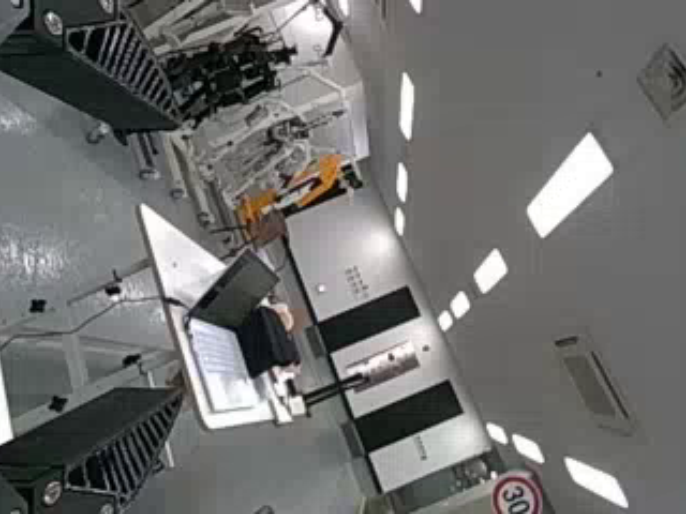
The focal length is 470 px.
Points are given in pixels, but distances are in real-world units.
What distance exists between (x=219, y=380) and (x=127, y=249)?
6.361ft

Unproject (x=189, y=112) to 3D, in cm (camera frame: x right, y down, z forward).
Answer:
(-107.7, -102.1, 328.4)

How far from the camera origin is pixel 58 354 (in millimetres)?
1844

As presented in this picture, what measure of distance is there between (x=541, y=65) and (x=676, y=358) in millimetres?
1977

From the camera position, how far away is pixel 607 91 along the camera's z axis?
2409 mm

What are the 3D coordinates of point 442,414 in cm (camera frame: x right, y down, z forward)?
(183.2, 289.2, 850.2)

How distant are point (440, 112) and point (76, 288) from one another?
3.881m

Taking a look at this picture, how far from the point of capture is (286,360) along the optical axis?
145.8 cm

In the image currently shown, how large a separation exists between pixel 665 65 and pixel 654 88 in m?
0.129

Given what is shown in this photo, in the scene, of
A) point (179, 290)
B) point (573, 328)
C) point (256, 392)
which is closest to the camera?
point (179, 290)

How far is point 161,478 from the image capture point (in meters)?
2.186

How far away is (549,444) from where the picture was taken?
222.91 inches

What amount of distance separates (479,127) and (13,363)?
147.60 inches

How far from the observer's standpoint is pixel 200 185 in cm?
478.1

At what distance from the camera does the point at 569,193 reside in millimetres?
3043

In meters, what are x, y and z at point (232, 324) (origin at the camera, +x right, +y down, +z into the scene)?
(-0.337, 0.206, 1.433)

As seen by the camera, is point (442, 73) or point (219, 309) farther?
point (442, 73)

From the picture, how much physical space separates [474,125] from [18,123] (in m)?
3.398

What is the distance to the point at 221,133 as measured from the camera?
5208 millimetres

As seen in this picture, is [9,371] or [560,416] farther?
[560,416]

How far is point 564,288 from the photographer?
379.5 centimetres

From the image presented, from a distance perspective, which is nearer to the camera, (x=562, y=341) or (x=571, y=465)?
(x=562, y=341)

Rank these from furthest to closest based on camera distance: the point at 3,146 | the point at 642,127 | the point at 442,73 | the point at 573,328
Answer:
the point at 442,73, the point at 573,328, the point at 642,127, the point at 3,146
